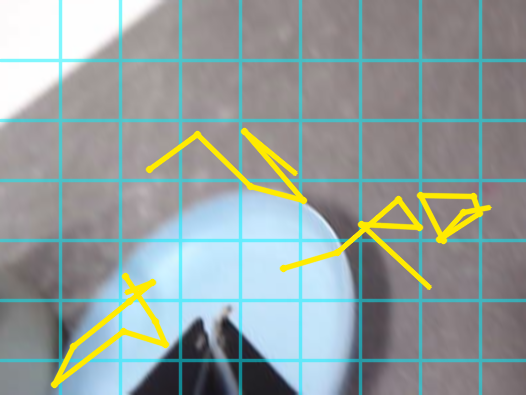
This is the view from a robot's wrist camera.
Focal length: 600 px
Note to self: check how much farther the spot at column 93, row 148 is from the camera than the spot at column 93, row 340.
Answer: roughly 0.24 m
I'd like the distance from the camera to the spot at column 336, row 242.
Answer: roughly 0.30 m
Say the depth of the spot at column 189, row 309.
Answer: roughly 0.37 m
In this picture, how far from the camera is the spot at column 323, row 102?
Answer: roughly 0.42 m
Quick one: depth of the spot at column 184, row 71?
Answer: roughly 0.59 m
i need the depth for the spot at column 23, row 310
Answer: roughly 0.37 m
